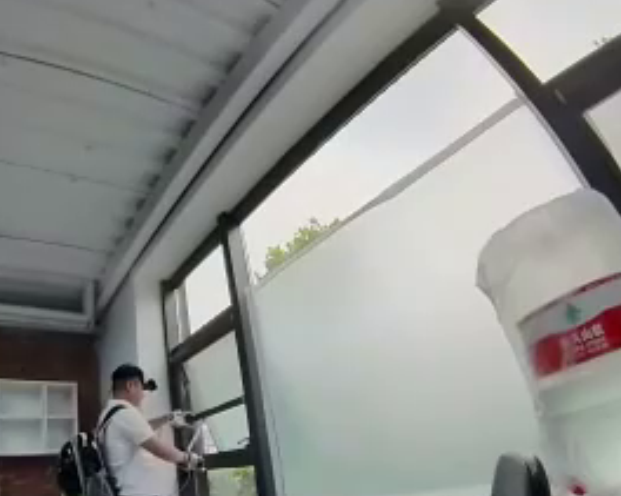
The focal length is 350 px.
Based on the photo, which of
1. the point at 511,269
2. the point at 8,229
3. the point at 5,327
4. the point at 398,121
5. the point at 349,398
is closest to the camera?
the point at 511,269

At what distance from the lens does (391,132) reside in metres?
1.605

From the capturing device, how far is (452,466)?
3.424 ft

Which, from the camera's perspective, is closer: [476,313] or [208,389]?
[476,313]

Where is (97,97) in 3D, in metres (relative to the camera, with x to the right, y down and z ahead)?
(-0.985, -0.823, 1.615)

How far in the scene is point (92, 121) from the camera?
1701 millimetres

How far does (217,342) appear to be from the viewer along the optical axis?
212.5cm

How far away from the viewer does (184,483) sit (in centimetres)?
187.4

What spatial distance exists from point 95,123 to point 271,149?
3.057ft

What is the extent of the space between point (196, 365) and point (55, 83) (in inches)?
73.65

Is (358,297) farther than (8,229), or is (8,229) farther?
(8,229)

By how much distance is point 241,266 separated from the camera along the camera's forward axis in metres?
2.048

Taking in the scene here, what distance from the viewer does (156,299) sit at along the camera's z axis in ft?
8.308

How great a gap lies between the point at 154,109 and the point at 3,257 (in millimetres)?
1721

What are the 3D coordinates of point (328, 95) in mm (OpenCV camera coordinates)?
(100, -706, 1738)

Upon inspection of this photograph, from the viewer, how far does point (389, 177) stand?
156.0cm

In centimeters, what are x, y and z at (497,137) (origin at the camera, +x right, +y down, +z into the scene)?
(64.1, -39.7, 127.6)

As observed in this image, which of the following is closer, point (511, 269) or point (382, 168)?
point (511, 269)

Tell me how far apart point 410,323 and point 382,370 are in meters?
0.206

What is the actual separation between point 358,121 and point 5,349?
3101 mm

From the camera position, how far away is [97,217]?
2.244m

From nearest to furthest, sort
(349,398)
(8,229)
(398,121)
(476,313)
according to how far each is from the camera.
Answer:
(476,313)
(349,398)
(398,121)
(8,229)

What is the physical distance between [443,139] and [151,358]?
212.5 cm
